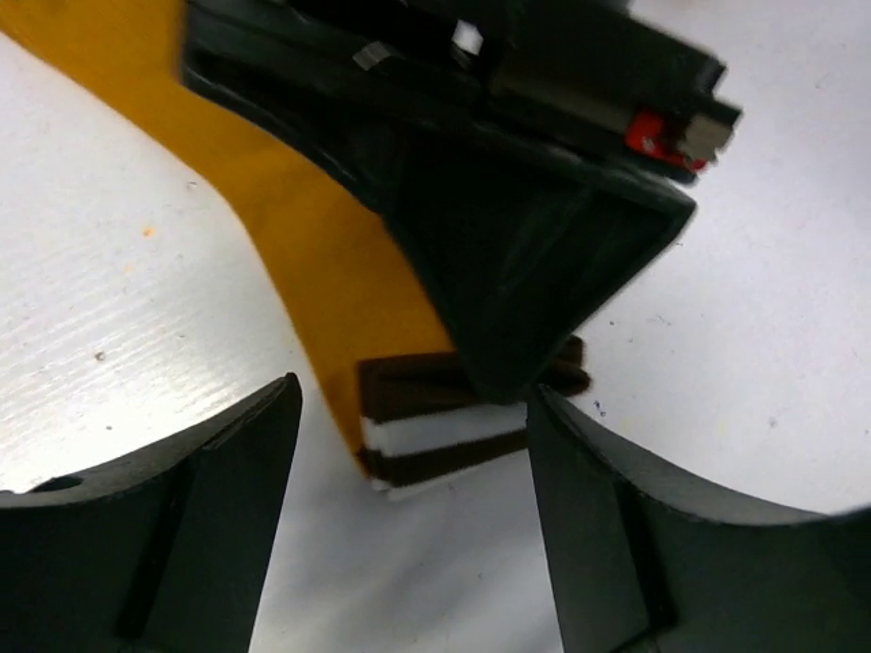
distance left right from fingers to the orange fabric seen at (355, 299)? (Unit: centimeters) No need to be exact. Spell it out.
two centimetres left
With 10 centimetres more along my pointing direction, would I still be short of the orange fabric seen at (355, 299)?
no
